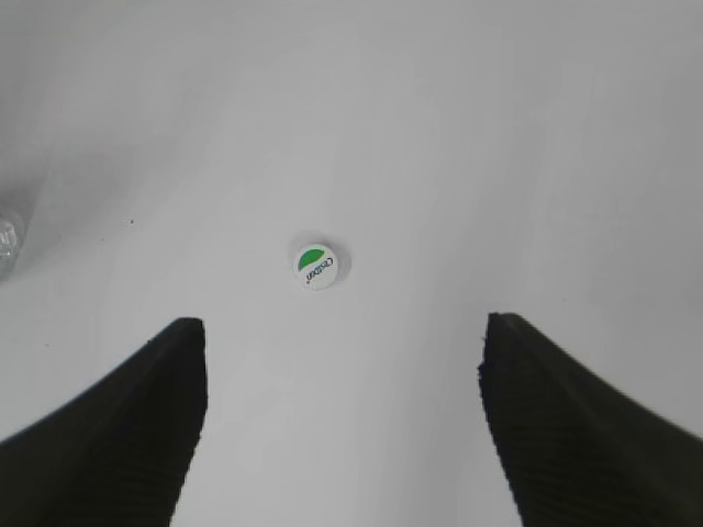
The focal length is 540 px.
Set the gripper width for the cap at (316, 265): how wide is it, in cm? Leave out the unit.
3
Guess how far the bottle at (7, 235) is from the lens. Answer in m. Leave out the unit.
0.35
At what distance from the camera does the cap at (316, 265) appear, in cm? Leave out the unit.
35
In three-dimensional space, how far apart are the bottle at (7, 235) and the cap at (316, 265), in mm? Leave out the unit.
199
